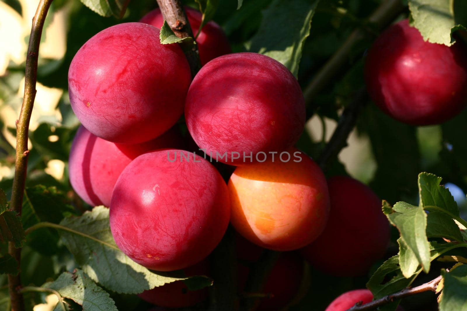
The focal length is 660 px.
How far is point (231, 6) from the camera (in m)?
0.340
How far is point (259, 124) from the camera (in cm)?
21.3
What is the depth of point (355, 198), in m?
0.264
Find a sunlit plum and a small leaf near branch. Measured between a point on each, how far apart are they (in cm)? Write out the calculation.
Sunlit plum: pixel (169, 209), depth ≈ 21.4 cm
Small leaf near branch: pixel (108, 255), depth ≈ 24.1 cm
Difference in the image plane ≈ 3.1 cm
Depth difference = 24.1 − 21.4 = 2.7 cm
Distance = √(difference in the image plane² + depth difference²) = √(3.1² + 2.7²) = 4.1 cm
